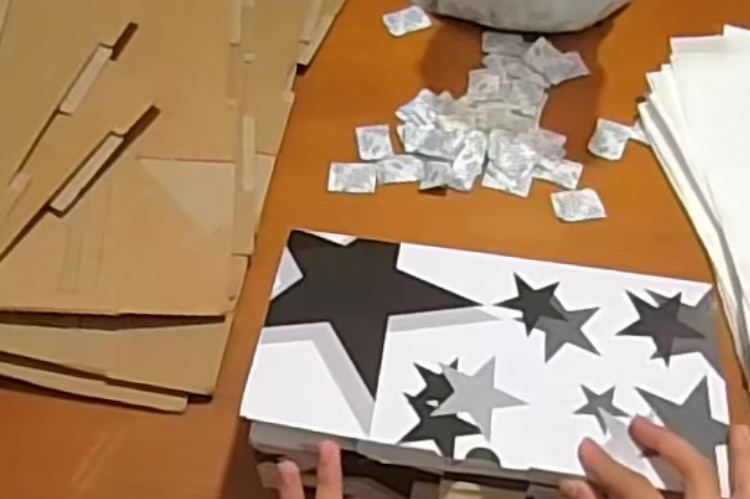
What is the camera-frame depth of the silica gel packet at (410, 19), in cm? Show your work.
Edges: (385, 29), (428, 14)
Real span across the line of sight ≈ 4.4 cm
Span in pixels = √((428 - 385)² + (29 - 14)²) = 46 px
Focal length ≈ 840 px
Depth = focal length · real span / span in pixels = 840 · 4.4 / 46 = 80.3 cm
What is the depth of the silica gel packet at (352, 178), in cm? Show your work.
Edges: (327, 178), (377, 178)
Real span across the line of sight ≈ 4.2 cm
Span in pixels = 377 - 327 = 50 px
Depth = focal length · real span / span in pixels = 840 · 4.2 / 50 = 70.6 cm
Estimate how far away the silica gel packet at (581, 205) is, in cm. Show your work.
Edges: (552, 209), (603, 202)
Real span across the line of sight ≈ 4.2 cm
Span in pixels = √((603 - 552)² + (209 - 202)²) = 51 px
Depth = focal length · real span / span in pixels = 840 · 4.2 / 51 = 69.2 cm
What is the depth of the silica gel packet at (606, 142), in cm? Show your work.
Edges: (617, 121), (601, 159)
Real span across the line of sight ≈ 3.6 cm
Span in pixels = √((617 - 601)² + (159 - 121)²) = 41 px
Depth = focal length · real span / span in pixels = 840 · 3.6 / 41 = 73.8 cm
